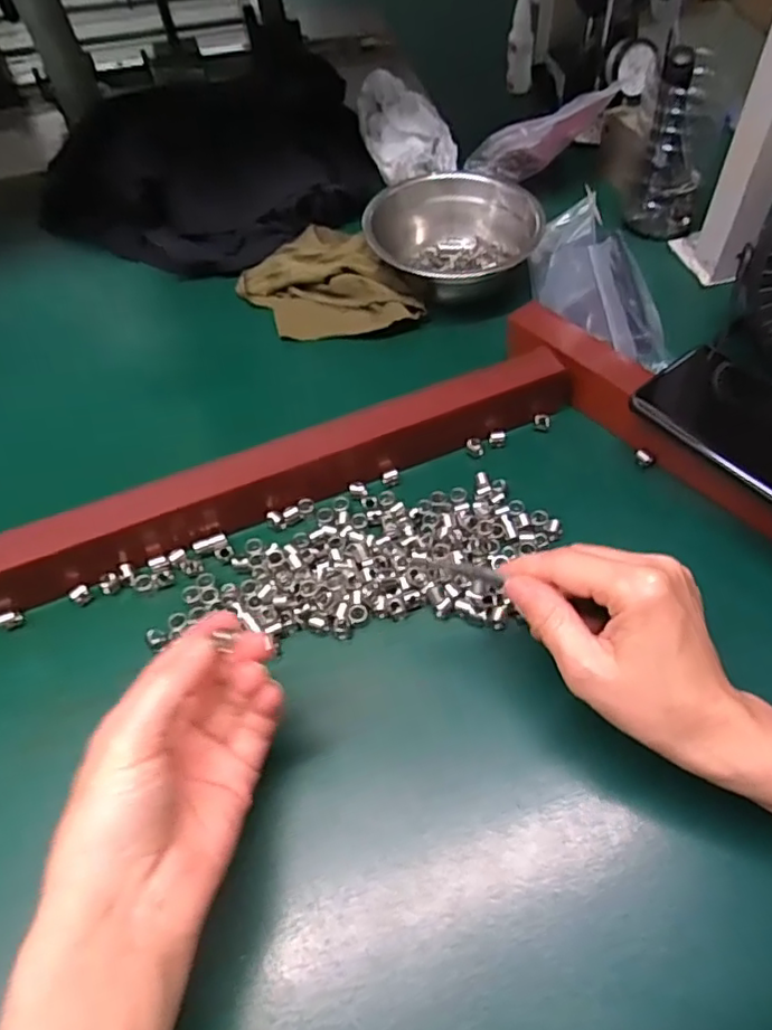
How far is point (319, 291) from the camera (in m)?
0.478
